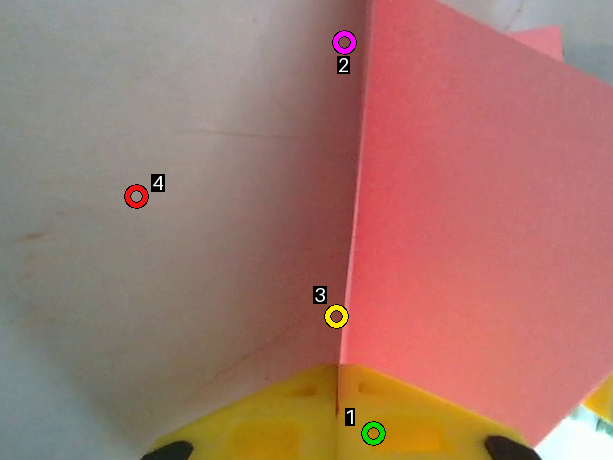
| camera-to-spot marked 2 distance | 95 millimetres. |
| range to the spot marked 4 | 75 millimetres. |
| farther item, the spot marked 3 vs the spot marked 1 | The spot marked 3. |
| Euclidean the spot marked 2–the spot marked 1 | 73 millimetres. |
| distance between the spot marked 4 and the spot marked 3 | 61 millimetres. |
